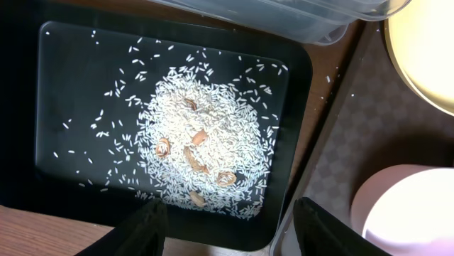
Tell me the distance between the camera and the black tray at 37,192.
~0.240 meters
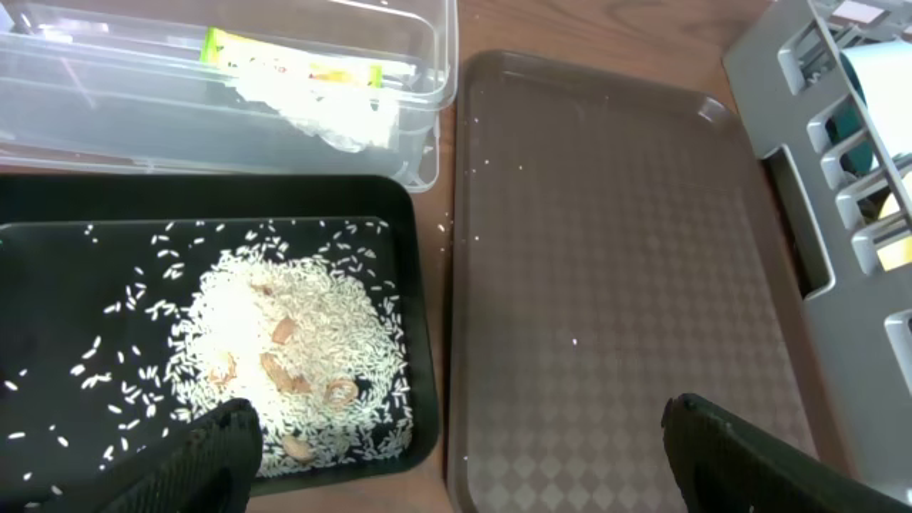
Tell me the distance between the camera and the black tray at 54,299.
~0.272 meters
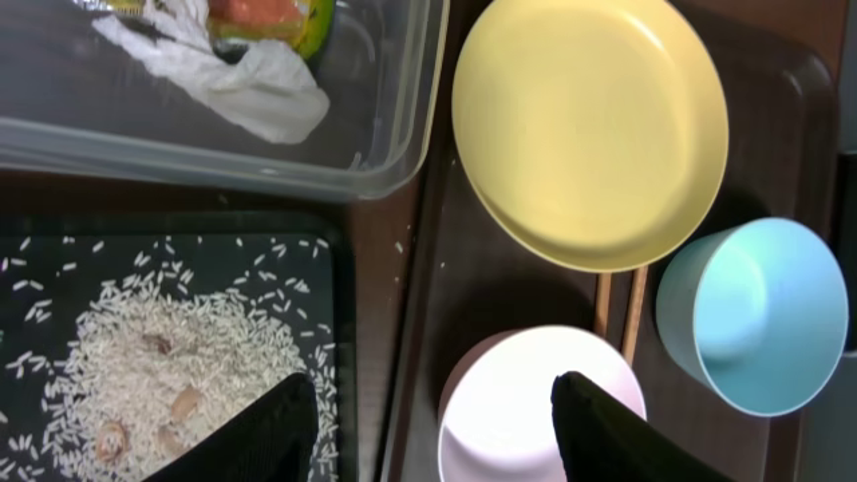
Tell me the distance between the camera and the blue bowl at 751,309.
~0.308 meters
